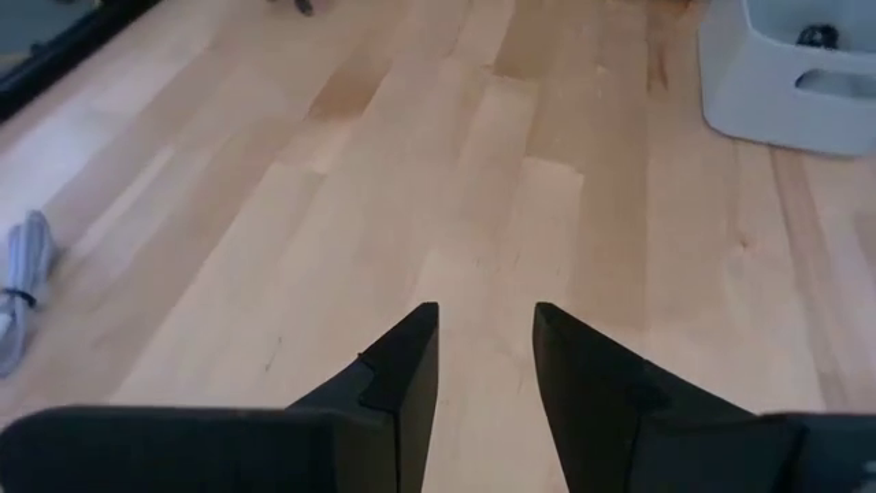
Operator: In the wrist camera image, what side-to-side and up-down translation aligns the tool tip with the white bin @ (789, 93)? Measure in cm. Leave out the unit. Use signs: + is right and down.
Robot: (+23.7, -5.4)
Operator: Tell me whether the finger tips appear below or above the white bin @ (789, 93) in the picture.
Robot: below
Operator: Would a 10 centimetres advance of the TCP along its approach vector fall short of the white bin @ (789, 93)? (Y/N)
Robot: Y
